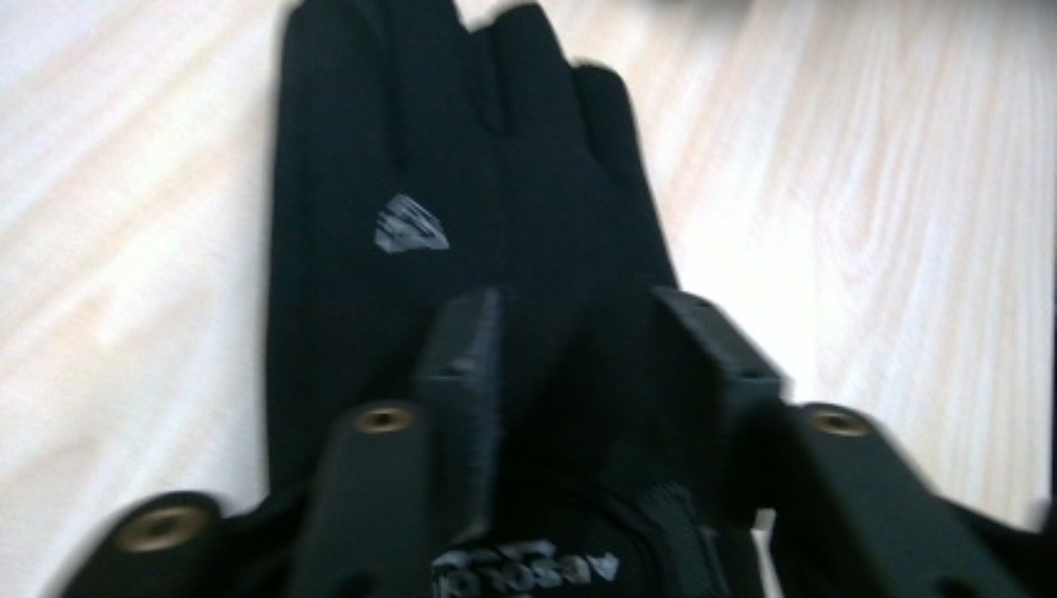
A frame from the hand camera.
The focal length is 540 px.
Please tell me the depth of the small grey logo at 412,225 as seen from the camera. Roughly 14.3 centimeters.
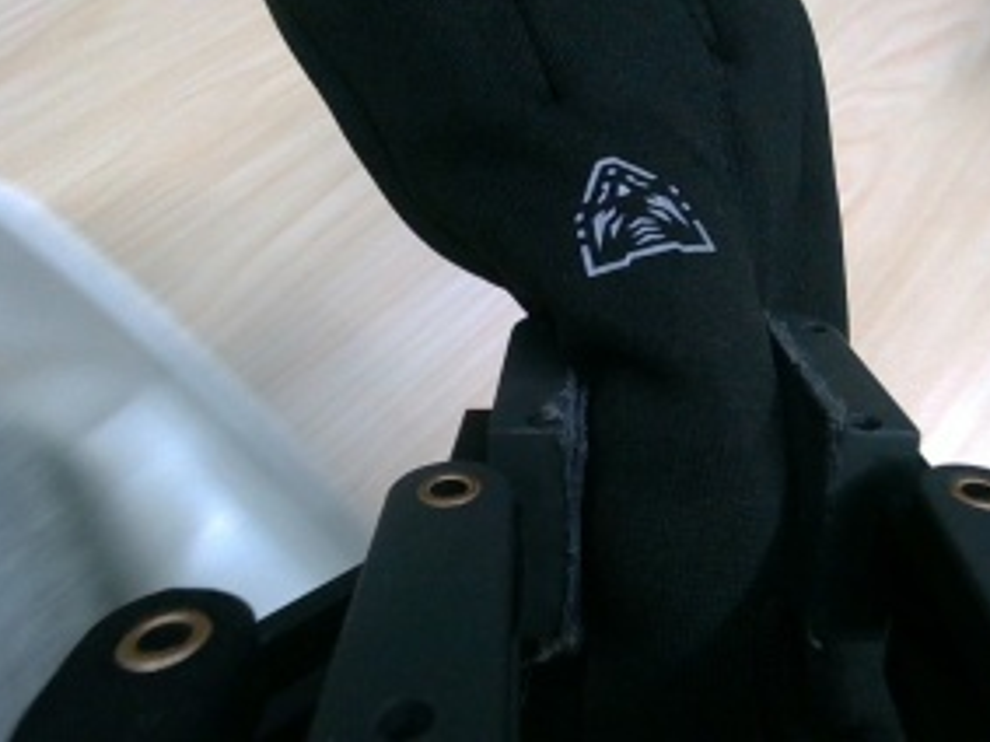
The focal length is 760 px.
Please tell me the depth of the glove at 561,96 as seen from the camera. Roughly 9.1 centimeters.
